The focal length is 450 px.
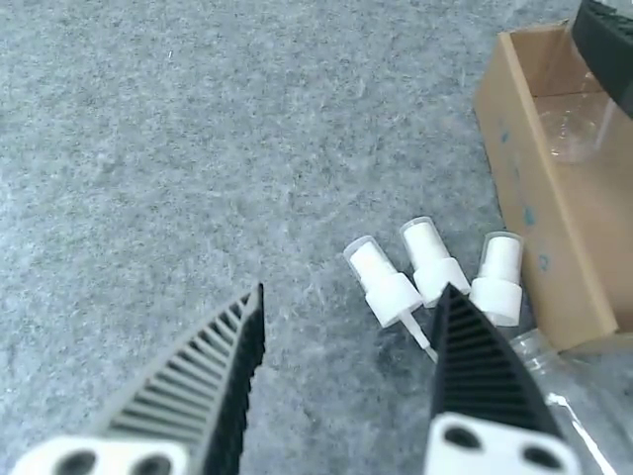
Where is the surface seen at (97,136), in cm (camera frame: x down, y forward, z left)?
(-6.0, 25.6, 12.5)

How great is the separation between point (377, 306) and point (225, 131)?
13.1 centimetres

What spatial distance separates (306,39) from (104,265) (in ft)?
0.578

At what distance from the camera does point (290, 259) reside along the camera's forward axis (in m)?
0.223

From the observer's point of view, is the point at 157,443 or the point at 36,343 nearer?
the point at 157,443

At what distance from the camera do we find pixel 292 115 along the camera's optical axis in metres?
0.254

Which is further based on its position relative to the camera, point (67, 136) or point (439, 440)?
point (67, 136)

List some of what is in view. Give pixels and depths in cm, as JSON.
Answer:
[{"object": "grey bench", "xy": [149, 130], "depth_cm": 25.6}]

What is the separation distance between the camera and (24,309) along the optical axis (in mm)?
222

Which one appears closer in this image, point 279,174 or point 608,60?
point 608,60

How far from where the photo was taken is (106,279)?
0.743ft

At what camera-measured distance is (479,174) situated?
0.779 ft

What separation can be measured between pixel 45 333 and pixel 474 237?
21.7 centimetres

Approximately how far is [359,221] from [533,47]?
12.1 centimetres

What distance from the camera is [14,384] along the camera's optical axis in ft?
0.686

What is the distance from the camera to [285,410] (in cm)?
19.9

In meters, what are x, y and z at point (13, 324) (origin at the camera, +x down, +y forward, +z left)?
(0.041, 0.220, 0.149)

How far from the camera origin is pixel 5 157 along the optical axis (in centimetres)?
25.6
